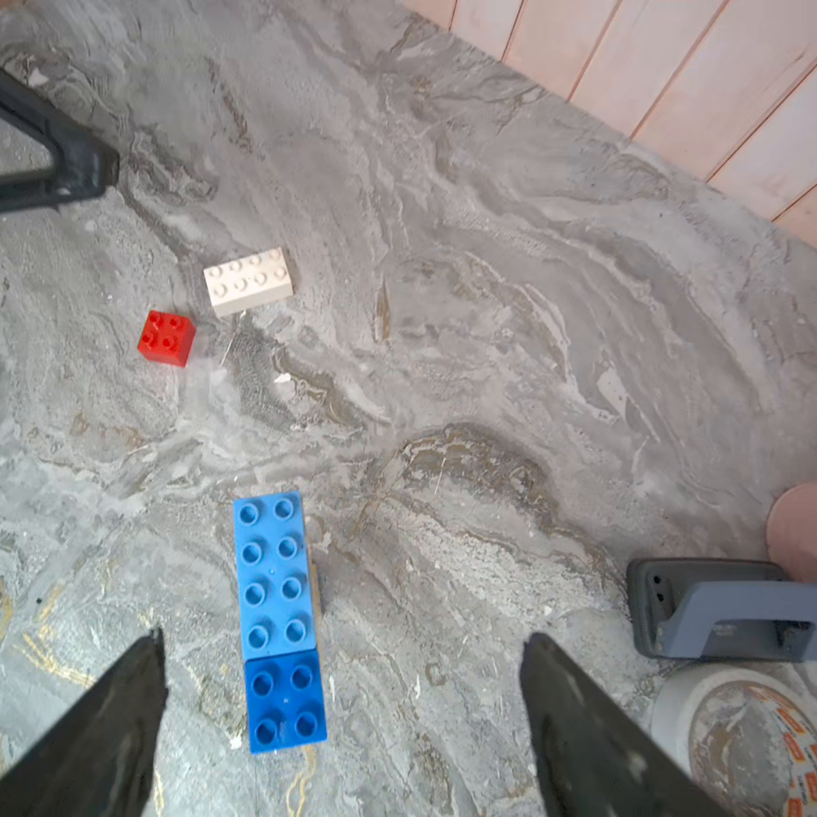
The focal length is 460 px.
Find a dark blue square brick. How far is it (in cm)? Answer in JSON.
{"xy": [282, 682], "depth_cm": 19.4}
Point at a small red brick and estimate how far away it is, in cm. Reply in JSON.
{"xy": [169, 330], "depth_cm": 34.9}
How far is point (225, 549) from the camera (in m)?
0.322
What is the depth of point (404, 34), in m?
0.469
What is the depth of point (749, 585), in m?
0.265
